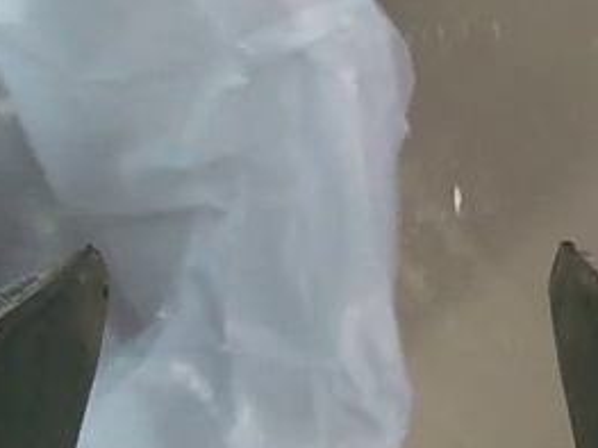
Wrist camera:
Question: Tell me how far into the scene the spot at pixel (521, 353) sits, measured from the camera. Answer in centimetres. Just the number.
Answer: 46.5

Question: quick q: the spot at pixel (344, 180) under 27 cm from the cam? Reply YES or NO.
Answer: YES

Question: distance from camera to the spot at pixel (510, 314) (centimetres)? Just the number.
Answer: 46.2

